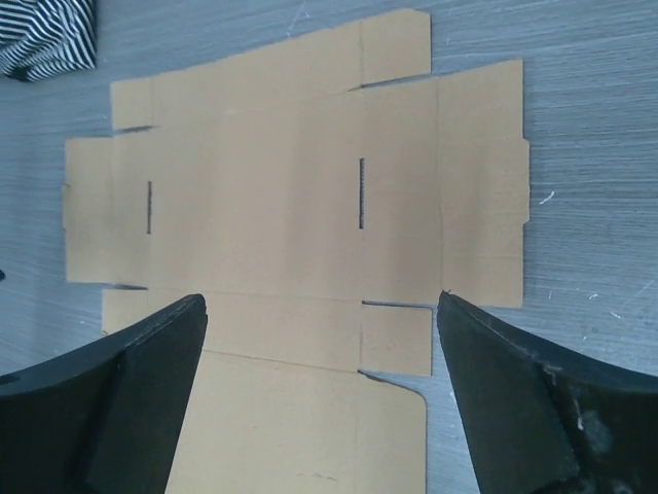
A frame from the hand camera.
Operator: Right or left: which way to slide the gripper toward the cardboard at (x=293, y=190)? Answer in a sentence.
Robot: For the cardboard at (x=293, y=190), it's left.
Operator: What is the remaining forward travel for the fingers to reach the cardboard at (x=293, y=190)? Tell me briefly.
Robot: Still 8 in.
